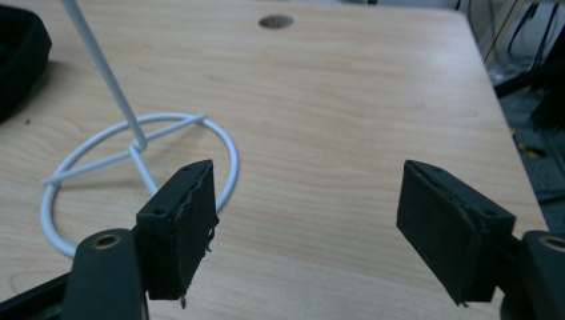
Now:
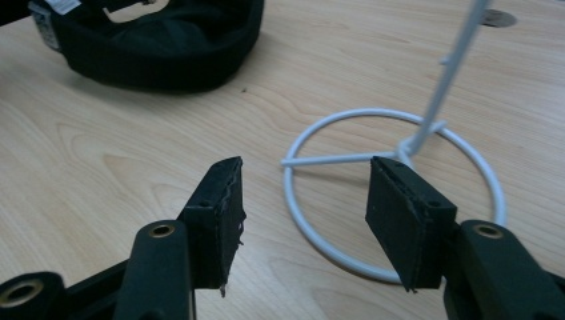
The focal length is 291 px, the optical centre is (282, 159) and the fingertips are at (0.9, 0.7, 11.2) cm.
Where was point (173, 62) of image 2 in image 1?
out of view
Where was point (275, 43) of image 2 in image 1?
[74, 71]
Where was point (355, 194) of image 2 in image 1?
[115, 194]
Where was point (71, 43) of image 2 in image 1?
out of view
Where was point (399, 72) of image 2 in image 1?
[185, 79]
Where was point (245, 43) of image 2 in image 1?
[17, 72]
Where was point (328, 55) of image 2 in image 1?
[125, 74]
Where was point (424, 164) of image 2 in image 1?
[184, 154]
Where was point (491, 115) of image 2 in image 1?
[251, 101]
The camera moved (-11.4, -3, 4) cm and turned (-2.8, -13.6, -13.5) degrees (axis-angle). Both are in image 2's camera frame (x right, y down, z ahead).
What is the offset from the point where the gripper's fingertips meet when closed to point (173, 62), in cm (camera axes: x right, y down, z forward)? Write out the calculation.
Same point in image 1: out of view, so can't triangulate
Estimated depth ≈ 24.0 cm
Right of the camera = (x − centre x) × depth / focal length = (173 − 282) × 24.0 / 291 = -9.0 cm
Down from the camera = (y − centre y) × depth / focal length = (62 − 159) × 24.0 / 291 = -8.0 cm
Offset = (right, down, depth) − fingertips = (-9.0, -8.0, 24.0) − (0.9, 0.7, 11.2) = (-9.9, -8.7, 12.8) cm
Would the fingertips close on that exact spot? no
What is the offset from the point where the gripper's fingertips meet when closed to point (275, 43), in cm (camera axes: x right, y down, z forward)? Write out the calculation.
Same point in image 1: (74, 71)
Lens distortion: small
Without the rotation = (74, 71) rotated by (2.8, 13.6, 13.5) degrees = (185, 32)
Shift in x = 185 − 275 = -90 px
Pixels from centre = 185 − 282 = -97 px
Depth = (focal length × move right − pixels from centre × move ahead) / shift = (291 × (-11.4) − (-97) × 4) / (-90) = (-3317.4 − (-388)) / (-90) = -2929.4 / (-90) = 32.5 cm
Right of the camera = (x − centre x) × depth / focal length = (275 − 282) × 32.5 / 291 = -0.8 cm
Down from the camera = (y − centre y) × depth / focal length = (43 − 159) × 32.5 / 291 = -13.0 cm
Offset = (right, down, depth) − fingertips = (-0.8, -13.0, 32.5) − (0.9, 0.7, 11.2) = (-1.7, -13.7, 21.3) cm
Would the fingertips close on that exact spot? no
